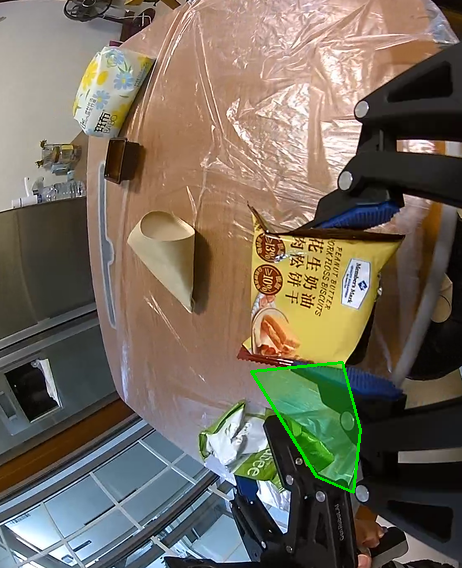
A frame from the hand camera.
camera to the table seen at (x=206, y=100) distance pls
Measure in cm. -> 19.4cm
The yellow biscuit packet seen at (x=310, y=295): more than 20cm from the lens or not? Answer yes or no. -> no
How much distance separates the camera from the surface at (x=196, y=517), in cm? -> 61.5cm
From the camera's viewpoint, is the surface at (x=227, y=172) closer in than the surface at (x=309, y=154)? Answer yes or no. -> no
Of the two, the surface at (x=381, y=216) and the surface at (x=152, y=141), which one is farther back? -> the surface at (x=152, y=141)
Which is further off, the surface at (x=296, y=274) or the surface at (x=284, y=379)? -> the surface at (x=284, y=379)
